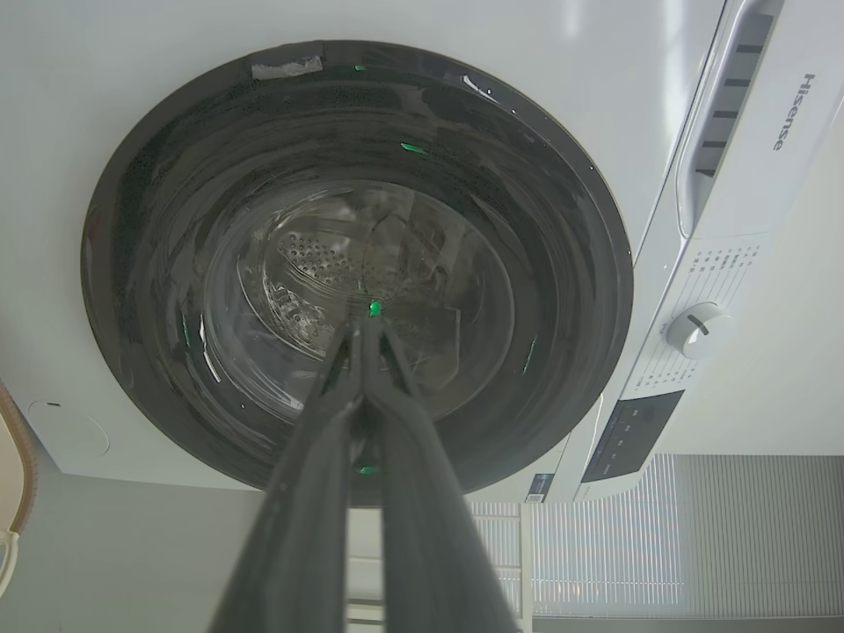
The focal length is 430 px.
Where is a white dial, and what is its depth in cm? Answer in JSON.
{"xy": [697, 332], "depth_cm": 43.9}
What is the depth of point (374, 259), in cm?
44.8
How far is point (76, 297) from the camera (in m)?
0.444
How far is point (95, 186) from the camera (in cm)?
37.5
